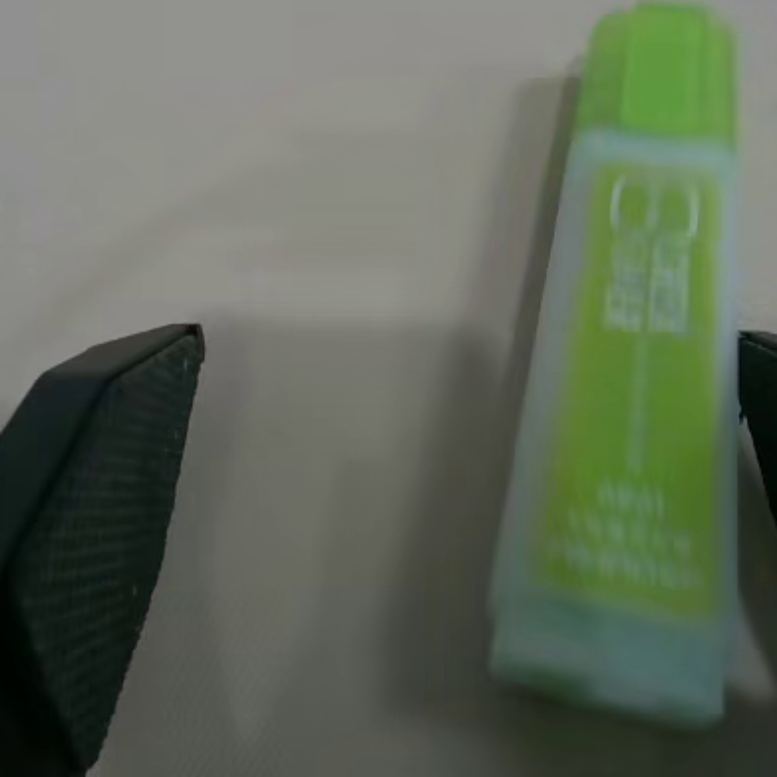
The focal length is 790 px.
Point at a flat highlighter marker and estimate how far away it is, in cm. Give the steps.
Position in the image: (636, 358)
Opposite edges: (535, 348), (737, 368)
Span in pixels = sqrt((737 - 535)**2 + (368 - 348)**2) = 203 px
Real span ~ 2.4 cm
Distance from the camera = focal length * real span / span in pixels = 790 * 2.4 / 203 = 9.3 cm
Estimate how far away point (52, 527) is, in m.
0.062
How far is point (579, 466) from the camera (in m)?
0.084
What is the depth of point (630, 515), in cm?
8.1
